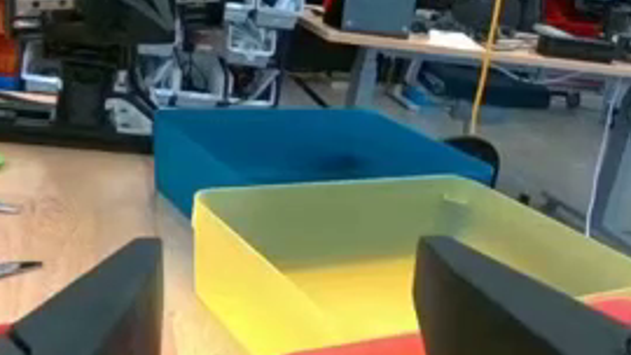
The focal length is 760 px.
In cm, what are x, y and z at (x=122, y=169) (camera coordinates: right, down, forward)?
(-18.3, -0.8, 69.9)

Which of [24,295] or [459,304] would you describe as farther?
[24,295]

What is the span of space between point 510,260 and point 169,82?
1.87m

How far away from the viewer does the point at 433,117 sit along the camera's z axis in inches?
145.92

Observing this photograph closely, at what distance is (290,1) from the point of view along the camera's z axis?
227.1 cm

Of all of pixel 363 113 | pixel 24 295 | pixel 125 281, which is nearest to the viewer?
pixel 125 281

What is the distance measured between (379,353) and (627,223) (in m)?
3.48

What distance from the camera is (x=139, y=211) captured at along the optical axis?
0.61m

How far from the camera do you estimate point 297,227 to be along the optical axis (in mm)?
551

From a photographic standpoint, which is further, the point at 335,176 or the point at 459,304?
the point at 335,176

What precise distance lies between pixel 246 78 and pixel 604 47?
1285 millimetres

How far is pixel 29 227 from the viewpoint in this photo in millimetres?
546

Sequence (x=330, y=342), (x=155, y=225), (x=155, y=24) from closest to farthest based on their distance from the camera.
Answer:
1. (x=330, y=342)
2. (x=155, y=24)
3. (x=155, y=225)

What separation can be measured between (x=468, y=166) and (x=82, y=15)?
0.35 m

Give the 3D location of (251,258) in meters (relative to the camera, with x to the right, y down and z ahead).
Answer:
(-0.038, 0.046, 0.435)

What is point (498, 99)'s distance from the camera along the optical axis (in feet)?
10.92

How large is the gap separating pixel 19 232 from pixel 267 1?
1.82m

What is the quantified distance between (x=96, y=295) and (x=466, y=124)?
3.62 meters

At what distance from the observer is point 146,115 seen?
2.513 feet

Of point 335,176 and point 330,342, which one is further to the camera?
point 335,176

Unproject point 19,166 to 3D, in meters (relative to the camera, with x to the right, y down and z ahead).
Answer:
(-0.267, -0.009, 0.655)

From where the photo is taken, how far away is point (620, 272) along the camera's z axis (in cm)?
53.0

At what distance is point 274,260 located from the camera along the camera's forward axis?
1.792 feet
